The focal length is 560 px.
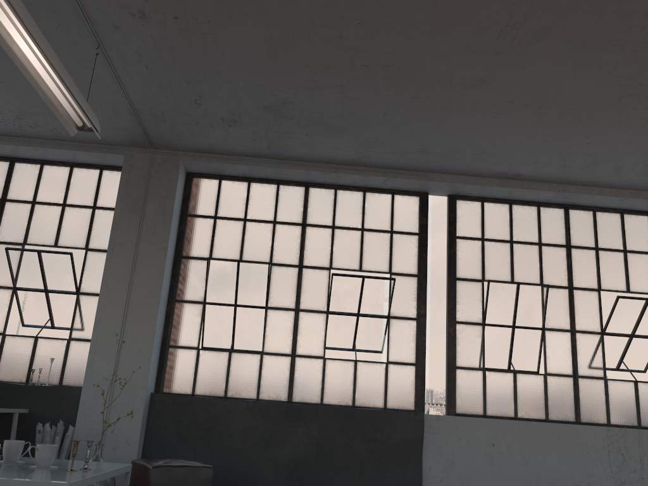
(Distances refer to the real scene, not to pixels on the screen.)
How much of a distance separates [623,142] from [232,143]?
3.52 m

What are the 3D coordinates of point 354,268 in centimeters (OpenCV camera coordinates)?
(31, 10, 574)

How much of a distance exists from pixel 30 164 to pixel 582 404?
240 inches

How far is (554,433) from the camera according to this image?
527 centimetres

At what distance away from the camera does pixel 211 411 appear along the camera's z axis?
5128mm

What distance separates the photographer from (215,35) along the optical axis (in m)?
3.86

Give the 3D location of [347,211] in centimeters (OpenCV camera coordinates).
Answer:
(24, -49, 590)

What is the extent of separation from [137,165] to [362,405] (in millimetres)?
3226

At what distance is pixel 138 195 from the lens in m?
5.48

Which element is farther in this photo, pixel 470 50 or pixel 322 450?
pixel 322 450

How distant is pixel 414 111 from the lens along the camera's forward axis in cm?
462

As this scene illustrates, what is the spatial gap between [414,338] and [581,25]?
3.14 metres

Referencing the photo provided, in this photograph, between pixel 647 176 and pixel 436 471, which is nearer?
pixel 436 471

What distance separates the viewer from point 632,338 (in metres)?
5.71

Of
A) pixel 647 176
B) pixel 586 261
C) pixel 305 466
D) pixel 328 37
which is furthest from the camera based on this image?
pixel 586 261

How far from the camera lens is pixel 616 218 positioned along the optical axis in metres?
6.05

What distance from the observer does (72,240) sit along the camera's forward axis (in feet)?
18.6

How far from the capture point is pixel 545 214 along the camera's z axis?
6.02 meters

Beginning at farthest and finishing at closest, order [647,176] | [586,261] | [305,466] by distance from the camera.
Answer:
1. [586,261]
2. [647,176]
3. [305,466]

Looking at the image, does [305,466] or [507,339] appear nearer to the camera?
[305,466]

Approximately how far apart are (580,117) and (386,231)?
2.12 meters

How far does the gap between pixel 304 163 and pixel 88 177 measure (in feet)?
7.41

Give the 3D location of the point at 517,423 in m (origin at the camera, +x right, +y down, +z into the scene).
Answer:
(1.82, 1.55, 5.27)
